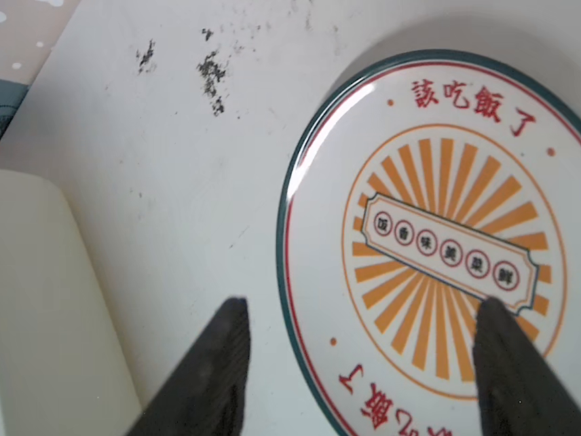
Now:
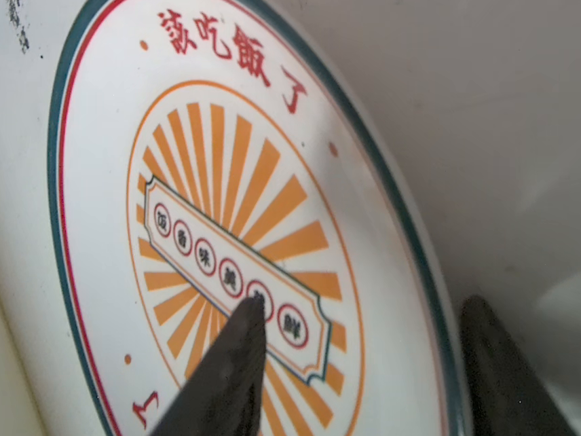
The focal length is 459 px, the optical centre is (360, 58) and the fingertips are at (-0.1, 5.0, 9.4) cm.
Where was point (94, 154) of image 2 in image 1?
[322, 182]
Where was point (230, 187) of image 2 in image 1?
[454, 190]
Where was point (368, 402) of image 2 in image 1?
[569, 315]
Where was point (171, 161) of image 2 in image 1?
[398, 180]
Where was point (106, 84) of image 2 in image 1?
[347, 131]
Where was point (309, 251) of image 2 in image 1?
[522, 222]
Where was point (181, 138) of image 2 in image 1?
[410, 163]
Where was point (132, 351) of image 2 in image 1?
[338, 334]
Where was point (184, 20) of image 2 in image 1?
[434, 86]
